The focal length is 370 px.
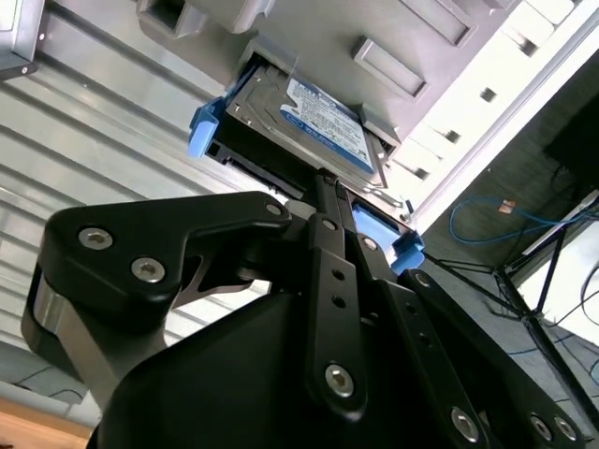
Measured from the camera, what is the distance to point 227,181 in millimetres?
337

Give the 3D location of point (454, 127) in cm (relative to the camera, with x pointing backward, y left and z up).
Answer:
(-30.2, -12.8, 7.8)

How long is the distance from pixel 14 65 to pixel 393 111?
0.284 metres

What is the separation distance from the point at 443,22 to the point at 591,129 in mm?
1063

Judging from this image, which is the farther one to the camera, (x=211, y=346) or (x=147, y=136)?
(x=147, y=136)

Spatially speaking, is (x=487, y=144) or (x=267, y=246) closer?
(x=267, y=246)

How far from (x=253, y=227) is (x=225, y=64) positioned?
8.61 inches

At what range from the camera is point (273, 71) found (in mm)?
233

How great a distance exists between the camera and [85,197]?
35.2 cm

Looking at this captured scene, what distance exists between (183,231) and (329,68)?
0.227 metres

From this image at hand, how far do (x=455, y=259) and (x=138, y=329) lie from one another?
146.2 cm

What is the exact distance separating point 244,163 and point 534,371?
1992mm

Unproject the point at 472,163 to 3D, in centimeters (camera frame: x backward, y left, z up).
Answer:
(-31.7, -14.9, 5.1)

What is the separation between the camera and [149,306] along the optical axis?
69mm

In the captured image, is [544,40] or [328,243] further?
[544,40]

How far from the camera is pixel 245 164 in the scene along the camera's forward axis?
0.526 ft

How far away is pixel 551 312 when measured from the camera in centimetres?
129.8

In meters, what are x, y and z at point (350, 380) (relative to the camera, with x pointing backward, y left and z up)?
(-0.066, -0.009, -0.028)

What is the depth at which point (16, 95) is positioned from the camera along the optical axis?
0.304 metres

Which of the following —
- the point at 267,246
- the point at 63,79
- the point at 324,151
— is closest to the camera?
the point at 267,246

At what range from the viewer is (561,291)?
126.1 centimetres

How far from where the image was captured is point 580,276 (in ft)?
4.042

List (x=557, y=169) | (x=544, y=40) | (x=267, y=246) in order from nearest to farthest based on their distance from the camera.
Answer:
(x=267, y=246) → (x=544, y=40) → (x=557, y=169)
